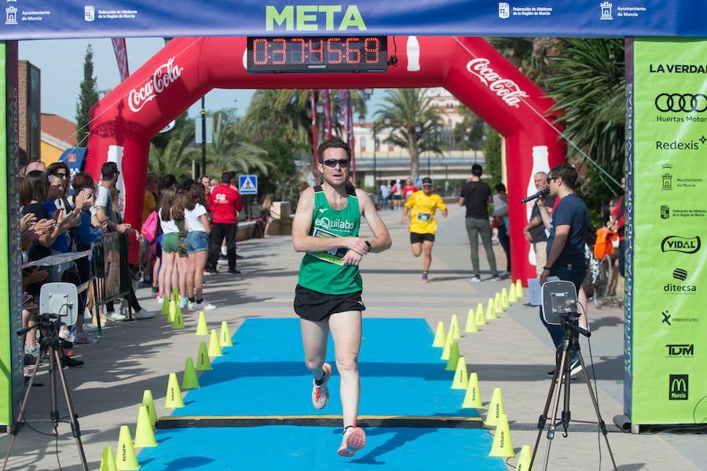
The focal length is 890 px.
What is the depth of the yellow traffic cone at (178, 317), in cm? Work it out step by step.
Edge pixels: (177, 307), (181, 329)
True span ≈ 28.0 cm
Span in pixels = sqrt((181 - 177)^2 + (329 - 307)^2) = 22 px
Distance from the camera = focal length * true span / span in pixels = 890 * 28.0 / 22 = 1132.7 cm
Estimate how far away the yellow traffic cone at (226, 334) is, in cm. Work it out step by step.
Edge pixels: (222, 320), (226, 347)
True span ≈ 29.4 cm
Span in pixels = sqrt((226 - 222)^2 + (347 - 320)^2) = 27 px
Distance from the camera = focal length * true span / span in pixels = 890 * 29.4 / 27 = 969.1 cm
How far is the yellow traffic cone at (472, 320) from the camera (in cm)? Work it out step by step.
Edge pixels: (470, 308), (472, 332)
True span ≈ 29.4 cm
Span in pixels = sqrt((472 - 470)^2 + (332 - 308)^2) = 24 px
Distance from the camera = focal length * true span / span in pixels = 890 * 29.4 / 24 = 1090.2 cm
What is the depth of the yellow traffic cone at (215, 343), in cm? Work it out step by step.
Edge pixels: (212, 329), (216, 357)
True span ≈ 29.2 cm
Span in pixels = sqrt((216 - 212)^2 + (357 - 329)^2) = 28 px
Distance from the camera = focal length * true span / span in pixels = 890 * 29.2 / 28 = 928.1 cm
